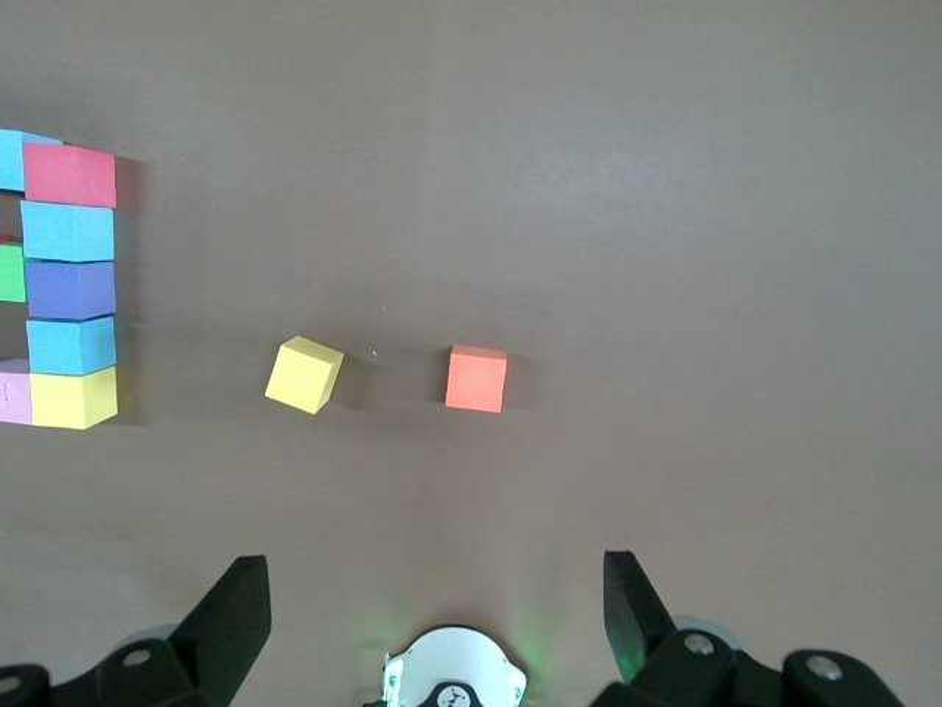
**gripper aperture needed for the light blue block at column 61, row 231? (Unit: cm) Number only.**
6

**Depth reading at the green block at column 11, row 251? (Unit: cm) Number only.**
61

